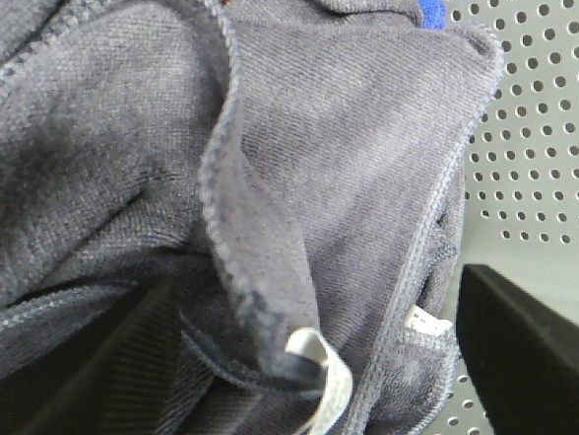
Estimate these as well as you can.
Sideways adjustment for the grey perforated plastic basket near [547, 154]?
10.9 cm right.
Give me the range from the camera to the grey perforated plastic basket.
22.5 cm.
